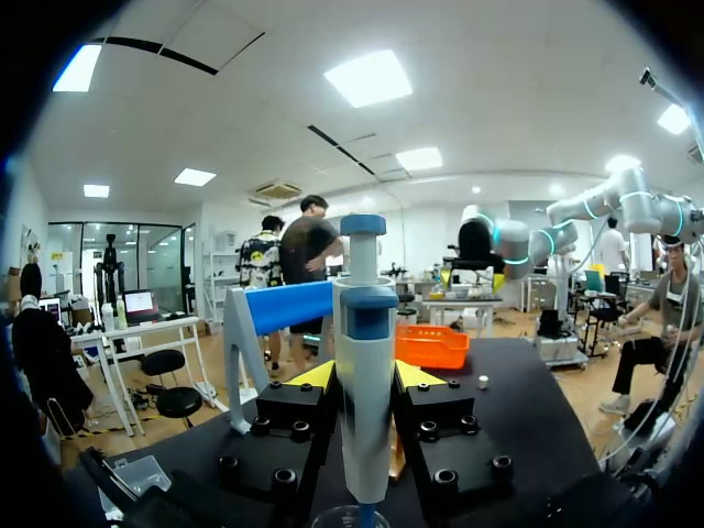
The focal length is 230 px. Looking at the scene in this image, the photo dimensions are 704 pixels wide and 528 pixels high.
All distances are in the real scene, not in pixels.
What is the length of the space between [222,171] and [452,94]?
324.8cm

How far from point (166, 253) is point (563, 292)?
7280 mm

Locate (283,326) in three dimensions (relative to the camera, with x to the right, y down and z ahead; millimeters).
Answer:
(-127, 81, 351)

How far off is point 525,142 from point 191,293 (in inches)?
277.52

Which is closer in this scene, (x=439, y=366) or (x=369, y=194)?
(x=439, y=366)

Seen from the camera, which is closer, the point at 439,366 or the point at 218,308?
the point at 439,366

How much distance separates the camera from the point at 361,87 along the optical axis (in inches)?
59.26

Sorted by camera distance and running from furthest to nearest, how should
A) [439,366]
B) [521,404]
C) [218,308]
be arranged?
[218,308] → [439,366] → [521,404]

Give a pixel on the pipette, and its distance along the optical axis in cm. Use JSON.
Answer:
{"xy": [363, 375], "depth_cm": 9.0}

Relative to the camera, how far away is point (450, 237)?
5029 mm

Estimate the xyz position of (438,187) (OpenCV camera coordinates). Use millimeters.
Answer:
(1442, -1684, 4096)

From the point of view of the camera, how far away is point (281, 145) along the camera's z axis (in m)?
2.488

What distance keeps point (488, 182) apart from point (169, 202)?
639.9 cm

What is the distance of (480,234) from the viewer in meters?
0.429

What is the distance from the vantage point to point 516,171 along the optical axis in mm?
3107

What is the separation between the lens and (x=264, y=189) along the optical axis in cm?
390.3

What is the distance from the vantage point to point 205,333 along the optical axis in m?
3.432

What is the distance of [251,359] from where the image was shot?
0.274 meters
